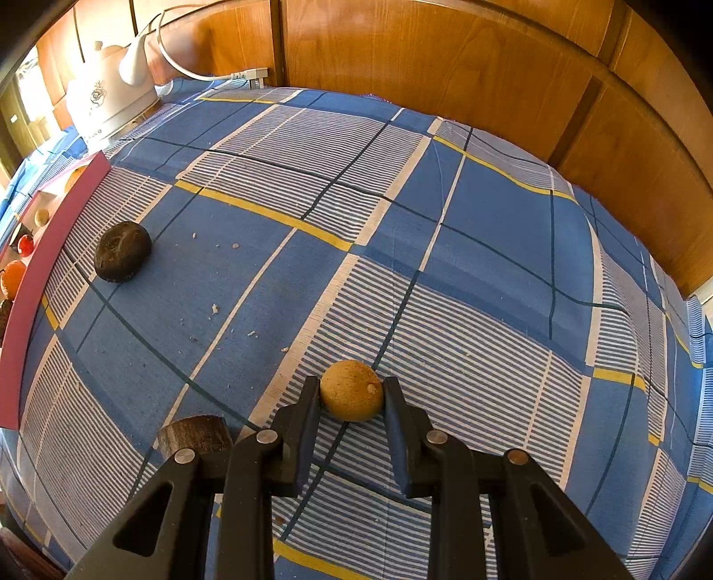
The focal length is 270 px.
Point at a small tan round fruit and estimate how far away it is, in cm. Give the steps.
Location: (350, 389)
Opposite edges: (320, 390), (383, 390)
Size in pixels = 383 - 320 = 63 px
Real size ≈ 2.6 cm
Depth = focal length · real size / size in pixels = 270 · 2.6 / 63 = 11.1 cm
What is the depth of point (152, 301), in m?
0.135
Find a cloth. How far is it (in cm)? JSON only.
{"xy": [399, 240], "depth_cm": 16.0}
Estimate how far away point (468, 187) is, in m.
0.188
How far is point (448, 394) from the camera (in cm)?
12.4
